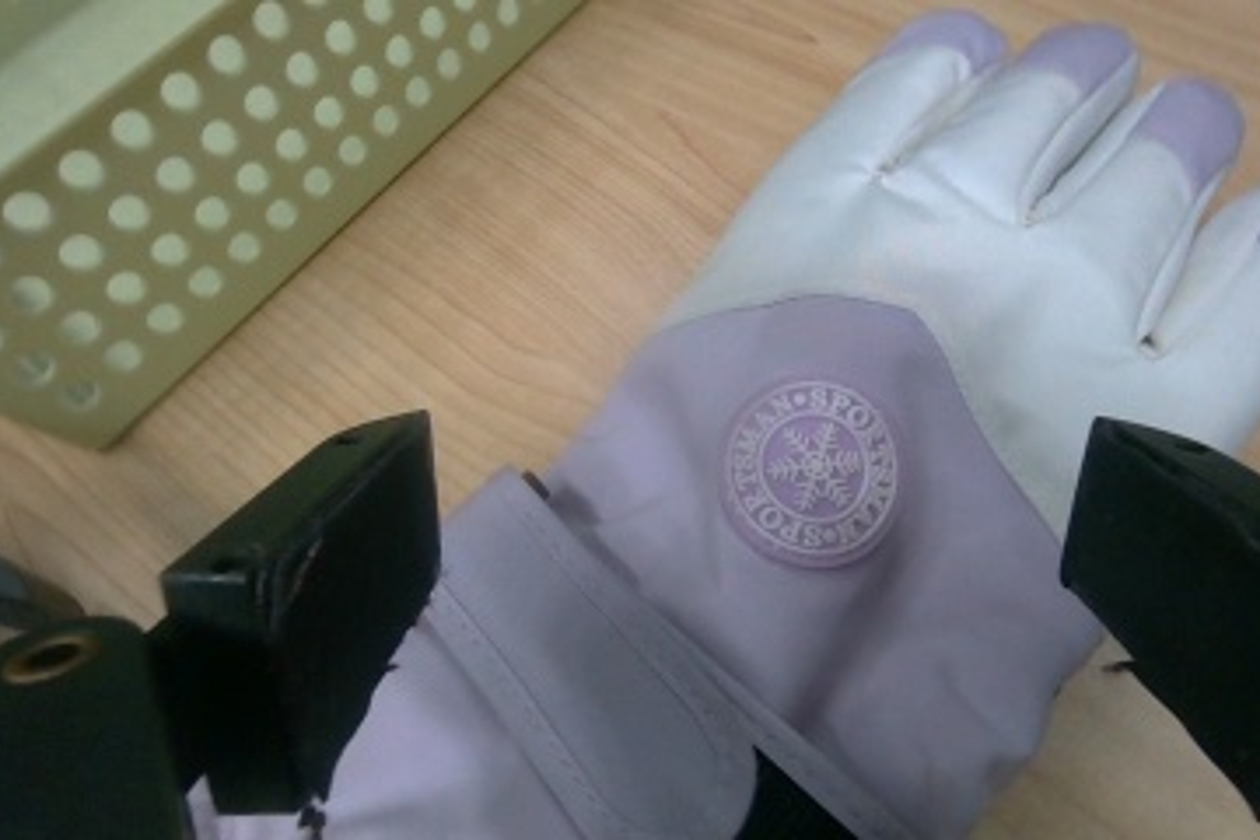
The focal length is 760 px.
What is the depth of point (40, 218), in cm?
17.7
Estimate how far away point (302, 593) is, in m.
0.064
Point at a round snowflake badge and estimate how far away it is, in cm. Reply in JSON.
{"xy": [803, 474], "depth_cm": 11.9}
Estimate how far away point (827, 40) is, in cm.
26.9
